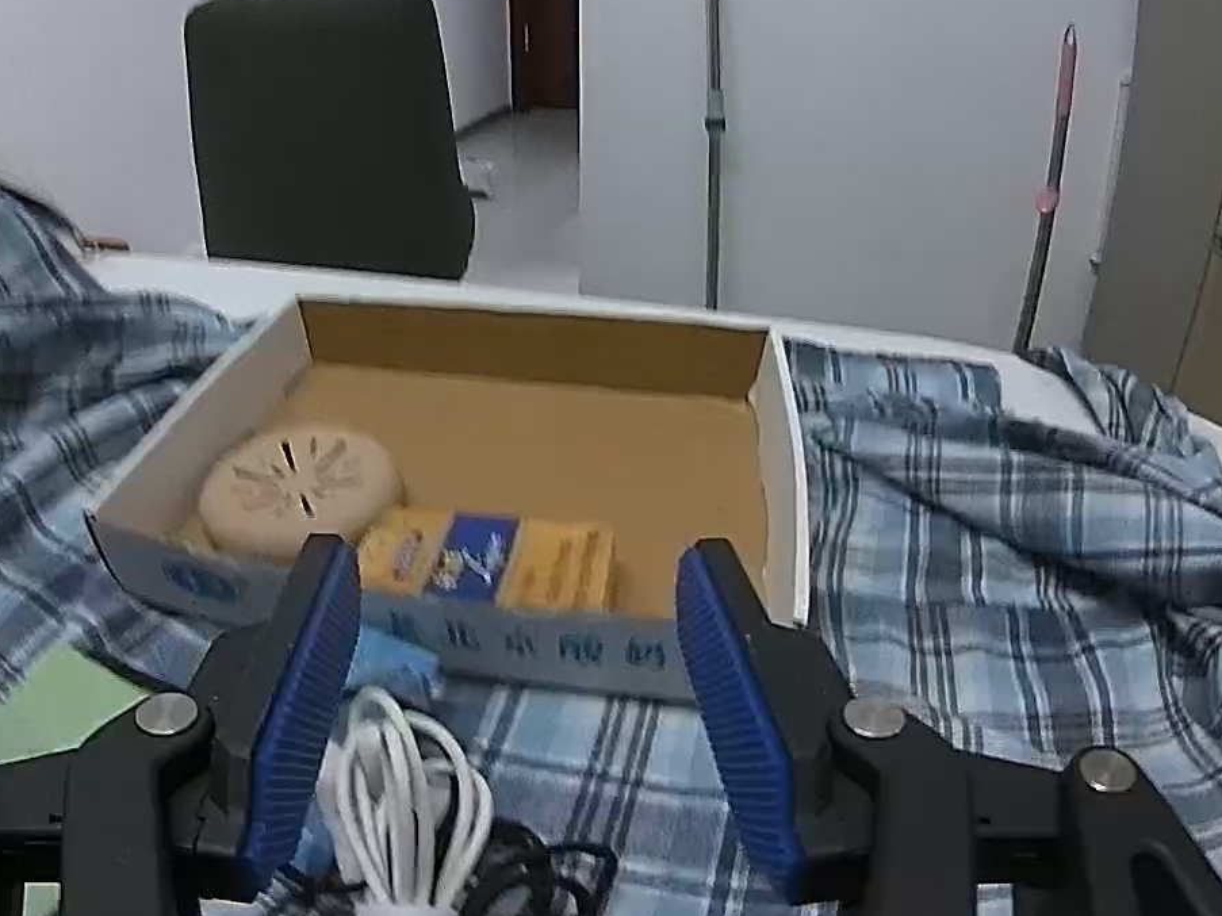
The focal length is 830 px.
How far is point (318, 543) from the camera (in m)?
0.115
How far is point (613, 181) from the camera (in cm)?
147.6
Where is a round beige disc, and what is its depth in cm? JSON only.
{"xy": [290, 486], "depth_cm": 31.6}
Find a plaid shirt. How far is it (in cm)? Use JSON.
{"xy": [1064, 596], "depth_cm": 26.2}
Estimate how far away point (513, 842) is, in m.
0.185
